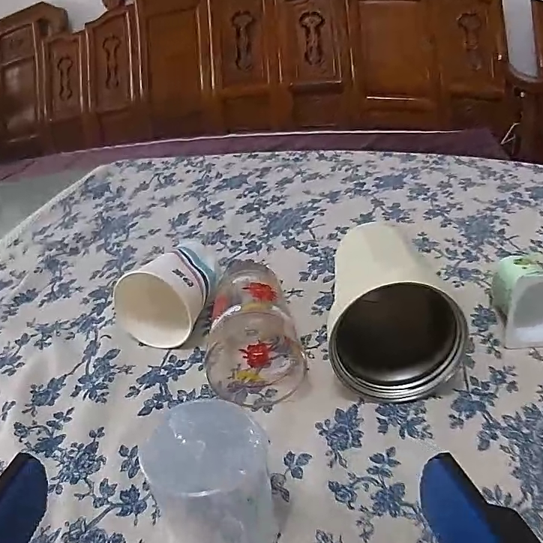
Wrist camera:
To spot the white paper cup at pixel x=162, y=306 near the beginning of an edge-to-edge sweep of the photo, should the sweep begin at the right or left edge?
[A] left
[B] right
[A]
Would nudging the camera rightward bring the white paper cup at pixel x=162, y=306 closer to the middle of the view?
[A] no
[B] yes
[A]
